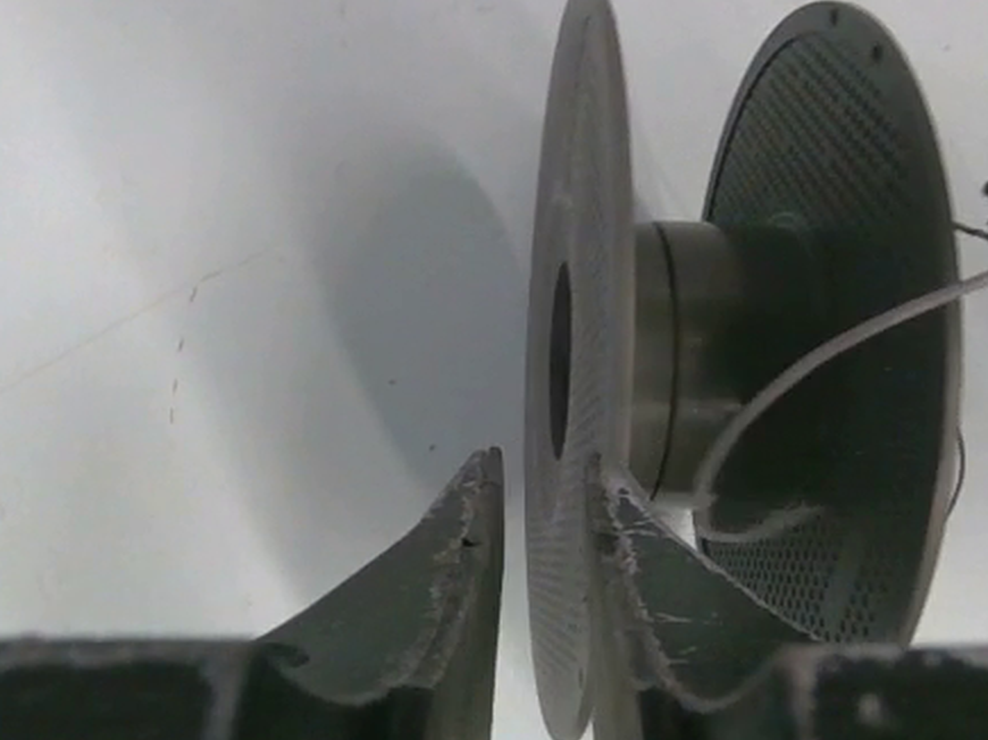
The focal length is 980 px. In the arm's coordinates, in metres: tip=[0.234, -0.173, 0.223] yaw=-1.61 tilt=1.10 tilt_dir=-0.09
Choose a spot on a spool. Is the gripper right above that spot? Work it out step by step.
Spool: pixel (677, 307)
Spot straight below the gripper: (485, 536)
Gap right in the image ≈ 0.041 m
Gap up in the image ≈ 0.051 m
Image right, in the arm's axes = (cos(yaw), sin(yaw)) = (cos(-1.61), sin(-1.61)) = (-0.039, -0.999)
Image up, in the arm's axes = (-sin(yaw), cos(yaw)) = (0.999, -0.039)
Move = gap right * image right + gap up * image up = 0.041 * (-0.039, -0.999) + 0.051 * (0.999, -0.039) = (0.049, -0.043) m
New position = tip + move = (0.234, -0.173) + (0.049, -0.043) = (0.283, -0.216) m
Length of the move = sqrt(0.049^2 + (-0.043)^2) = 0.065 m
Lined up (within 0.02 m)? 0.065 >= 0.02, so no
